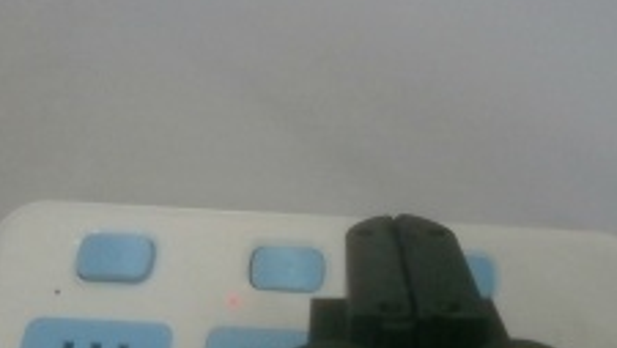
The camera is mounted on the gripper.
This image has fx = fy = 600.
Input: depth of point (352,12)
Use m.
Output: Roughly 0.231 meters.
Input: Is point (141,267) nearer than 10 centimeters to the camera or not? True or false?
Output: False.
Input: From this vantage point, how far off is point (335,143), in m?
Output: Roughly 0.202 meters.
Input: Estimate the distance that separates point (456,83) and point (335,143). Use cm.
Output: Roughly 5.1 centimeters.
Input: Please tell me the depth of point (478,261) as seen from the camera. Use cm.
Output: Roughly 14.8 centimeters.
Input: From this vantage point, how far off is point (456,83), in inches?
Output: Roughly 8.5 inches.
